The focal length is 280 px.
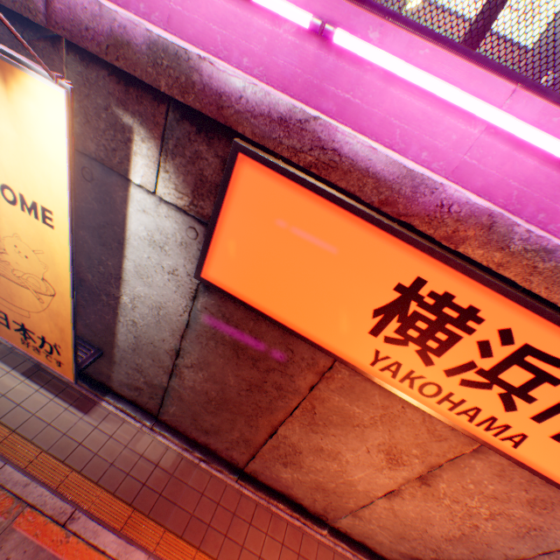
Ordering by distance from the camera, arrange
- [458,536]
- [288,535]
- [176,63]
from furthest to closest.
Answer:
[288,535] > [458,536] > [176,63]

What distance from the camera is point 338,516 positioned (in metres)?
5.28

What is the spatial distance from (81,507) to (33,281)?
3.76 meters

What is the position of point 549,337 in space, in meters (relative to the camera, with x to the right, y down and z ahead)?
(2.36, 0.50, 2.45)

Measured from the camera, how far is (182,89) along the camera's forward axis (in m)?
2.40

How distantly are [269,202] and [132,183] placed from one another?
1.74m

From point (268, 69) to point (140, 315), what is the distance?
368 centimetres

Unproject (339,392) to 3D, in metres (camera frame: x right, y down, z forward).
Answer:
(0.80, 1.51, 3.77)

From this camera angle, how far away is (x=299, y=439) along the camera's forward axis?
4.55 metres

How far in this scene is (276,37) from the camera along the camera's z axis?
8.05ft

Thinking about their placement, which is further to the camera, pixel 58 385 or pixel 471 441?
pixel 58 385

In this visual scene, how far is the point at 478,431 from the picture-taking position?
124 inches

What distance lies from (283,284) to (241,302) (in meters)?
0.63

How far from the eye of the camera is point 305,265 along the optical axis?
9.43ft

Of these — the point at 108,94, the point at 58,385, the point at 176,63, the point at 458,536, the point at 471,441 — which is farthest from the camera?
the point at 58,385

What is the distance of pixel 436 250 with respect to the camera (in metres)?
2.41

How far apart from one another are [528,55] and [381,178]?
39.8 feet

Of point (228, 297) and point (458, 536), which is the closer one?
point (228, 297)

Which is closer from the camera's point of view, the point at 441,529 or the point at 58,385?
the point at 441,529

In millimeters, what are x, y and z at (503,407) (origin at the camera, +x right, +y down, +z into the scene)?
(2327, 1325, 2914)

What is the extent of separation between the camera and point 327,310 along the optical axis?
3.04m

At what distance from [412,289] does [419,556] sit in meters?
5.59

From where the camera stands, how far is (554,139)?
2.07 m
